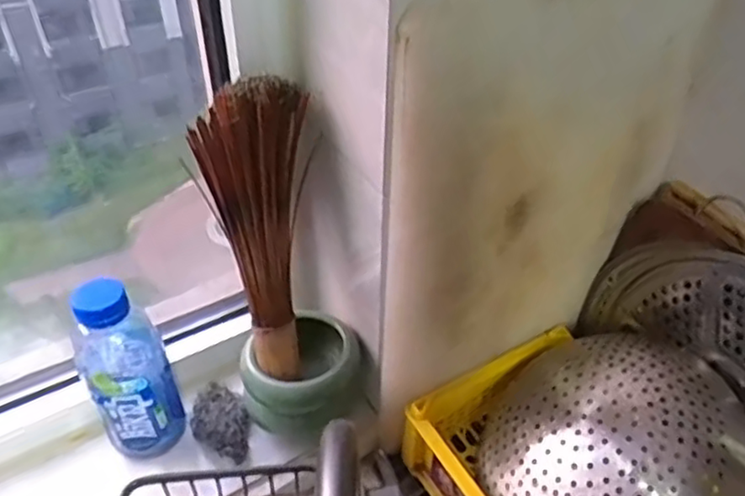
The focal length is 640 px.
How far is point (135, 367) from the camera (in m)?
0.56
